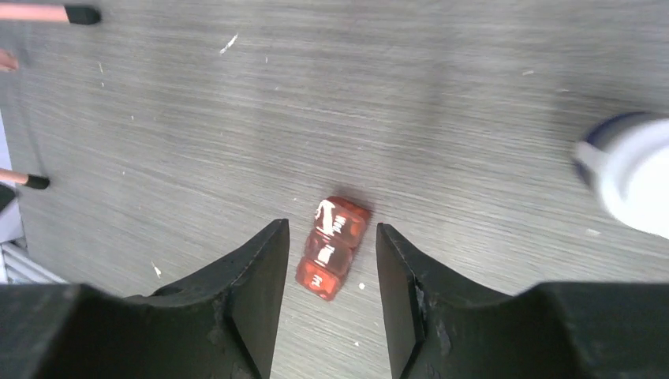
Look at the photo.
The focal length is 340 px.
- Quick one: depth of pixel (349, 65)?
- Roughly 10.0 in.
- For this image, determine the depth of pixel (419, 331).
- Roughly 2.9 in from the viewpoint.
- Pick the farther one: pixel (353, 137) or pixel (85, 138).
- Pixel (85, 138) sits farther back.
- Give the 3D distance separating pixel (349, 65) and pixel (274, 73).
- Close to 2.7 in.
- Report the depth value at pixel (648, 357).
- I'd estimate 1.2 in.
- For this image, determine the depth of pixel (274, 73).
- The camera is 11.2 in from pixel (274, 73).
